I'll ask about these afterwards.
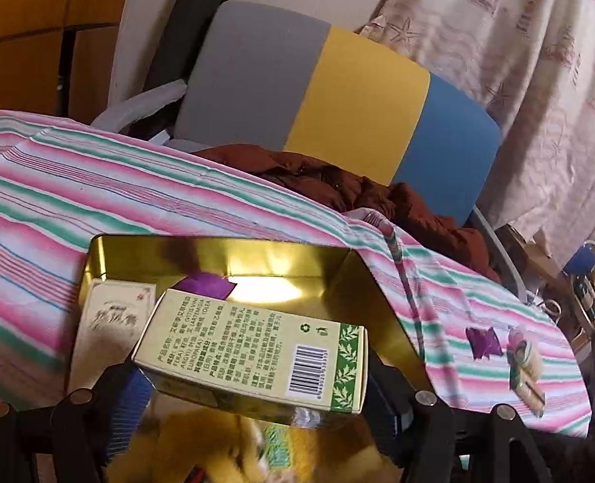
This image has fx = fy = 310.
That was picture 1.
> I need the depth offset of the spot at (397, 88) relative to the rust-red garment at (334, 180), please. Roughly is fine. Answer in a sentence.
The additional distance from the camera to the spot at (397, 88), beyond the rust-red garment at (334, 180), is 155 millimetres.
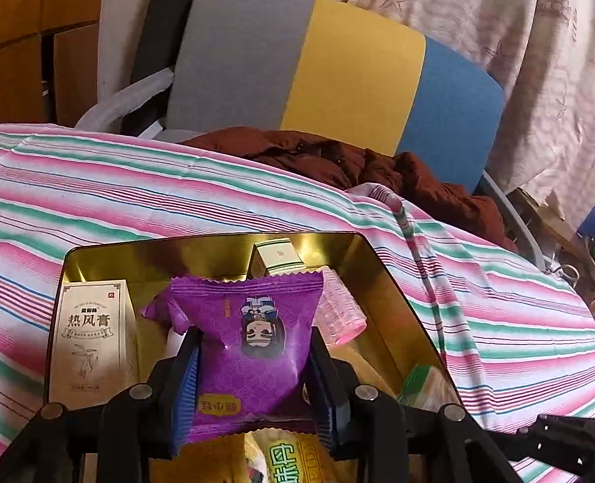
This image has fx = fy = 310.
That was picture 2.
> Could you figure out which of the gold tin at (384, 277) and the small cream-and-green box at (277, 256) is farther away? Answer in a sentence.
Of the pair the gold tin at (384, 277) and the small cream-and-green box at (277, 256), the one farther out is the gold tin.
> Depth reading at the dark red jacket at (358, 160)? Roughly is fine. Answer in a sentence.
The camera is separated from the dark red jacket at (358, 160) by 837 millimetres.
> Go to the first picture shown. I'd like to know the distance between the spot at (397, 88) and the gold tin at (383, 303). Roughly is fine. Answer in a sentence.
The vector from the spot at (397, 88) to the gold tin at (383, 303) has a length of 853 millimetres.
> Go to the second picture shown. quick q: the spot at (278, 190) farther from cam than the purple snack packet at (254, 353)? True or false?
true
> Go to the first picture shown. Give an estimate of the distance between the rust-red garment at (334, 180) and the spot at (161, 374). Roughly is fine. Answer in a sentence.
The actual distance between the rust-red garment at (334, 180) and the spot at (161, 374) is close to 686 millimetres.
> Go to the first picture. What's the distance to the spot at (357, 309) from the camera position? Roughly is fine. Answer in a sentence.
Measured from the camera, the spot at (357, 309) is 322 millimetres away.
